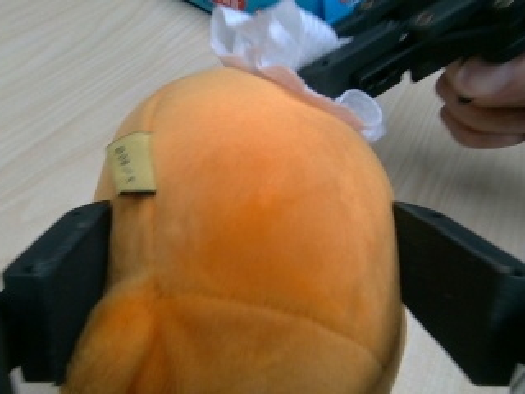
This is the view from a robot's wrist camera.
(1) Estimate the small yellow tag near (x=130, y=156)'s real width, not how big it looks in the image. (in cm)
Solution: Roughly 1.0 cm
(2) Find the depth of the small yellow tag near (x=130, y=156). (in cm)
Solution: Roughly 8.6 cm
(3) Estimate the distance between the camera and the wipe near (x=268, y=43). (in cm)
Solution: Roughly 11.6 cm
